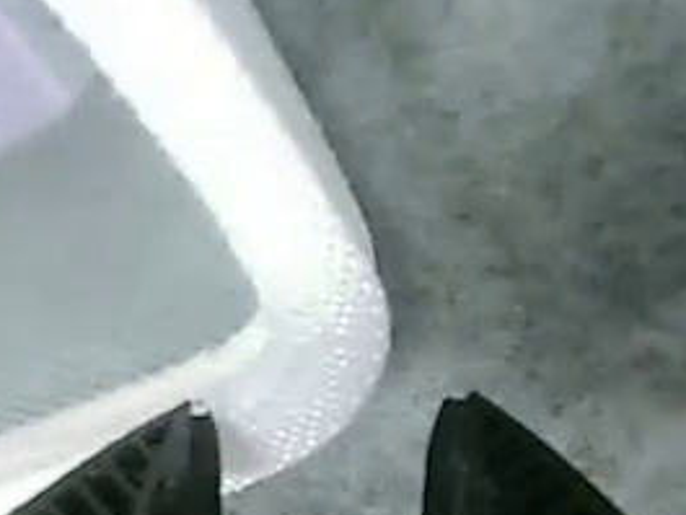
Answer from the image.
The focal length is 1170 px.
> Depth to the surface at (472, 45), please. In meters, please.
0.108 meters
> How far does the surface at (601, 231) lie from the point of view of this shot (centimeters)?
11.9 centimeters
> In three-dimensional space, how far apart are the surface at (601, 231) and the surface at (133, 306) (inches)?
2.0 inches
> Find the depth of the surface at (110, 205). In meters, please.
0.123 meters
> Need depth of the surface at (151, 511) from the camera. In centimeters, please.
11.2 centimeters
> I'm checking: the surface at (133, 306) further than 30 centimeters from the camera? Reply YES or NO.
NO
